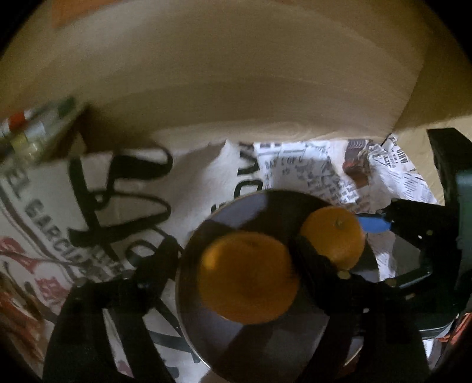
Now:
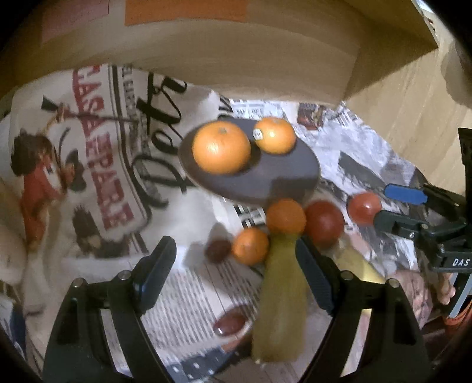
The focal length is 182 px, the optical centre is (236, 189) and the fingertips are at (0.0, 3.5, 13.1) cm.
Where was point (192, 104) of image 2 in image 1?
[189, 179]
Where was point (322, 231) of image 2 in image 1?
out of view
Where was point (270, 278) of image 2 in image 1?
out of view
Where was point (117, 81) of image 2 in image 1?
[14, 211]
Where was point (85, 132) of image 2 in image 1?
[28, 269]
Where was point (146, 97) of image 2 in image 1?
[83, 223]
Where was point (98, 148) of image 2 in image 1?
[52, 292]
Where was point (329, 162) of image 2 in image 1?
[384, 256]
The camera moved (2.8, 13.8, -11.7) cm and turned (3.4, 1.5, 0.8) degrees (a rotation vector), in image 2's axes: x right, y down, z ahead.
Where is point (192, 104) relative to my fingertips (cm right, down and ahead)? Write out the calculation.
In image 1: (189, 179)
Lens distortion: too large to triangulate
Estimated depth ≈ 26.1 cm
Right of the camera ≈ -7.0 cm
Down from the camera ≈ -13.7 cm
From the fingertips = (right, down, depth) - fingertips = (-7.0, -13.7, 26.1) - (0.0, 3.5, 13.1) = (-7.0, -17.2, 13.0) cm
Between the fingers? no
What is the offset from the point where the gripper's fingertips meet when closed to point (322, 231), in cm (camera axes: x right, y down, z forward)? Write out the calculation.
In image 1: out of view, so can't triangulate
Estimated depth ≈ 14.7 cm
Right of the camera ≈ 7.8 cm
Down from the camera ≈ 3.7 cm
From the fingertips = (right, down, depth) - fingertips = (7.8, 3.7, 14.7) - (0.0, 3.5, 13.1) = (7.8, 0.2, 1.6) cm
Between the fingers? no
